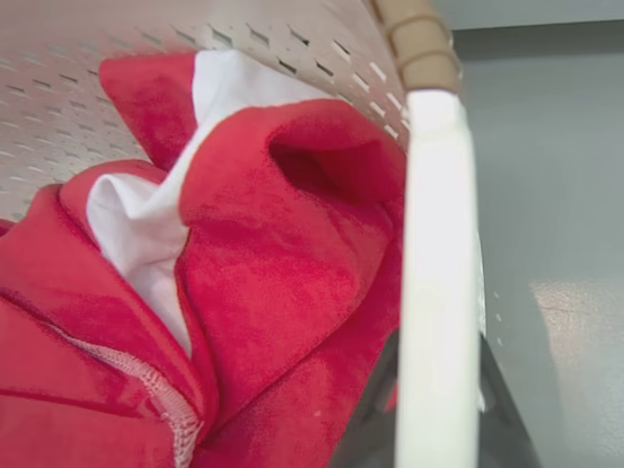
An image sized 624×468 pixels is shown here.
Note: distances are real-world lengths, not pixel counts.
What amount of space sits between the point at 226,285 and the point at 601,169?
5.88 inches

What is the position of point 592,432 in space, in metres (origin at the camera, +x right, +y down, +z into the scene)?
(0.102, 0.072, 0.181)

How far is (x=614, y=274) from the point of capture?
0.19 m

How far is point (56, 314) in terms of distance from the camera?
187 millimetres

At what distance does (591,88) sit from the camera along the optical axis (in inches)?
8.61

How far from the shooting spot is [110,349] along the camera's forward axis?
172mm

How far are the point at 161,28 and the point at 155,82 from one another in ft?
0.06

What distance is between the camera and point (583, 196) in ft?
0.68

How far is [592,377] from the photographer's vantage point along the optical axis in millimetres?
187

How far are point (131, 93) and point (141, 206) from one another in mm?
41

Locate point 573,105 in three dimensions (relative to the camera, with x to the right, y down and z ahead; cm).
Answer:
(10.6, -5.5, 22.0)

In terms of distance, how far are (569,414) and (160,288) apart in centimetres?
14.7

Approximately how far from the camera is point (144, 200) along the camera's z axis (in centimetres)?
18.0

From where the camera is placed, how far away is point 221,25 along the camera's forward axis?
0.606 feet

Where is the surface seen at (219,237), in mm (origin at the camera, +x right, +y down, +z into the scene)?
(-25, 1, 169)

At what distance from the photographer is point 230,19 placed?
18.1 cm
